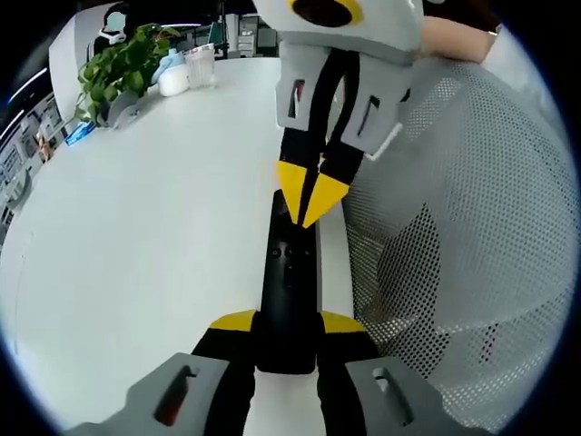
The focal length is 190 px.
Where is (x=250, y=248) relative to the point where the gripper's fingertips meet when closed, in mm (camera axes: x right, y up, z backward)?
(-28, 32, -28)

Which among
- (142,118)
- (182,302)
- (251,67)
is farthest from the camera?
(251,67)

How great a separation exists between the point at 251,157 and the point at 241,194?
6.3 cm

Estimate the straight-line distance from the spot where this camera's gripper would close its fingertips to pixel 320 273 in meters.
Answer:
0.034

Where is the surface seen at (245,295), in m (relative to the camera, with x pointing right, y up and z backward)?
(-0.031, -0.051, -0.130)

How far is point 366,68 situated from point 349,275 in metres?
0.145

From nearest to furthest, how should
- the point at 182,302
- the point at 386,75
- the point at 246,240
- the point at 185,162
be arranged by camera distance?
the point at 386,75 → the point at 182,302 → the point at 246,240 → the point at 185,162

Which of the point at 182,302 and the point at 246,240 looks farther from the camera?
the point at 246,240

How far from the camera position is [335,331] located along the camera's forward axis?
82 millimetres

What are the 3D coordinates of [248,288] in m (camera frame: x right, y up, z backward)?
(-0.029, -0.046, -0.133)

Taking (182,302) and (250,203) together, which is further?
(250,203)

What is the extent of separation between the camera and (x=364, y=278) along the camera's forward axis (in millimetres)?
157

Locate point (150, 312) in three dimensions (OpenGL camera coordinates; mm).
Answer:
(-107, -68, -110)

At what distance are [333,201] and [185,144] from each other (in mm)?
237

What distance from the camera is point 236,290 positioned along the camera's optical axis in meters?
0.132

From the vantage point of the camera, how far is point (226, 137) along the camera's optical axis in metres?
0.247

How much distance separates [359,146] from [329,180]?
0.089 feet

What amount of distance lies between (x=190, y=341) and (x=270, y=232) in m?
0.103

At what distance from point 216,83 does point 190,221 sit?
1.811 ft

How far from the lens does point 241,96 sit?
36.1 cm

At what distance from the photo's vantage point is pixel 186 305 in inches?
4.69

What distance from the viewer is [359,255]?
16.9 centimetres

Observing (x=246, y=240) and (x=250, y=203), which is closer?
(x=246, y=240)

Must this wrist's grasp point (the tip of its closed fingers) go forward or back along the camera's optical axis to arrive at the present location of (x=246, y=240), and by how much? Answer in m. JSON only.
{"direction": "forward", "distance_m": 0.032}

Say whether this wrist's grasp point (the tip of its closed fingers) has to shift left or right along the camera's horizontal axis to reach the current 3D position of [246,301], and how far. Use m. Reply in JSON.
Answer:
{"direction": "left", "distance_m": 0.027}

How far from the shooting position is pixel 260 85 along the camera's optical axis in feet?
1.402

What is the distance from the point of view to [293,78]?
0.295 ft
